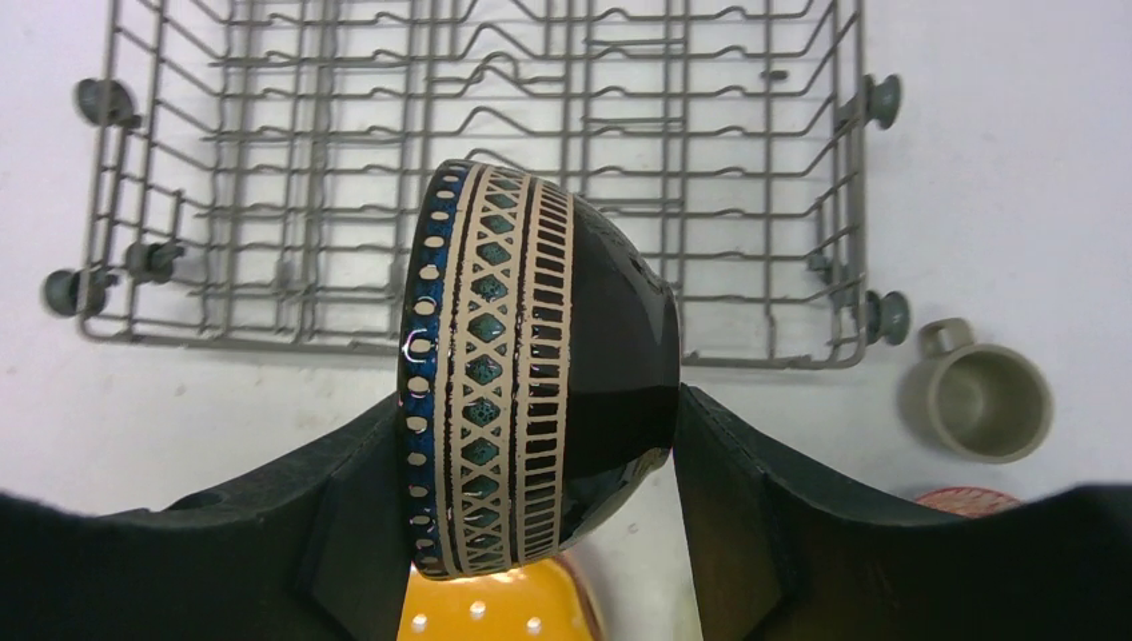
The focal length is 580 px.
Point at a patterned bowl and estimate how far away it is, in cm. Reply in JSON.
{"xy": [539, 359], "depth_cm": 11.1}
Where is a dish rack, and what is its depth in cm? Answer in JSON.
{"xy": [689, 107], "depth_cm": 40.8}
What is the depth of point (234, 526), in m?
0.057
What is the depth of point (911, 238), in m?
0.388
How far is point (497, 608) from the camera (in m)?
0.337
